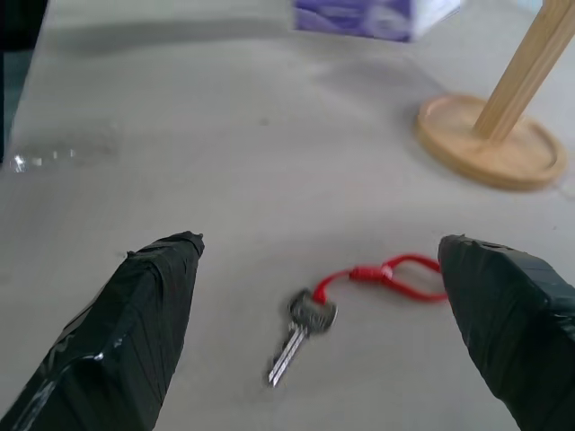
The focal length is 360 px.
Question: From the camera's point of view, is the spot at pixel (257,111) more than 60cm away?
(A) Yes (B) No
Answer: (B)

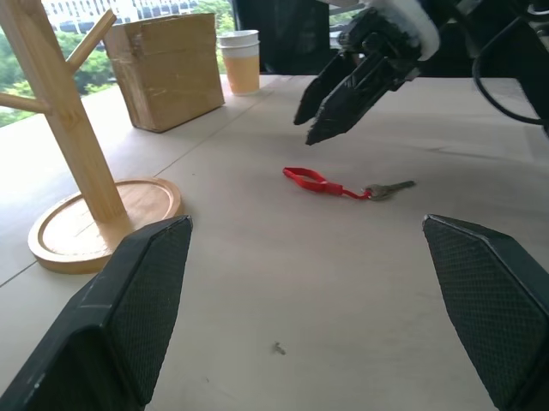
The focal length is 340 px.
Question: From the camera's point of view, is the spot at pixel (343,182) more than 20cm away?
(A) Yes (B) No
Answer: (A)

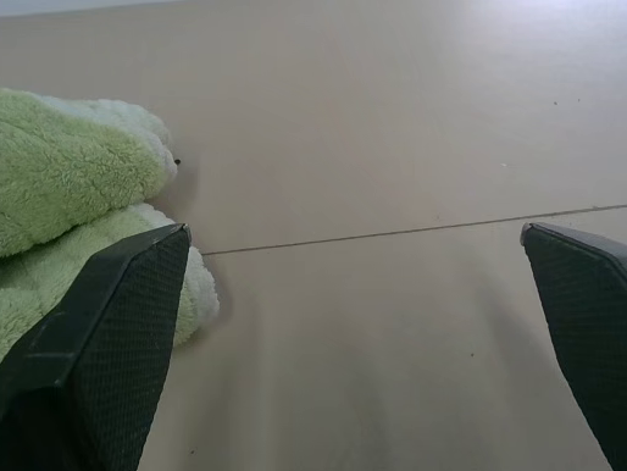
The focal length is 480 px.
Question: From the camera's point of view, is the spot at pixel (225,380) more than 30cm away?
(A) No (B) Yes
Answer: (A)

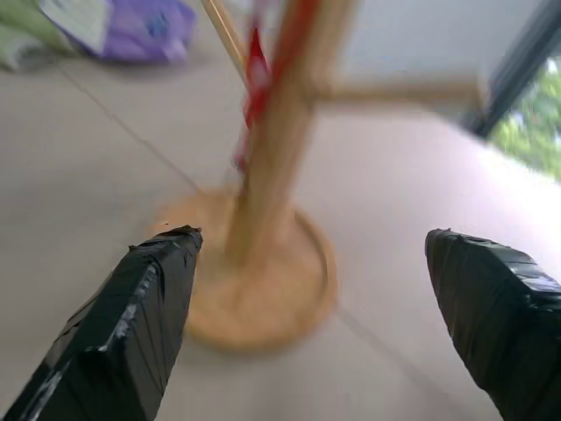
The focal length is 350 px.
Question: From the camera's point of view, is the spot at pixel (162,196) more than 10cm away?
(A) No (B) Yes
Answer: (B)

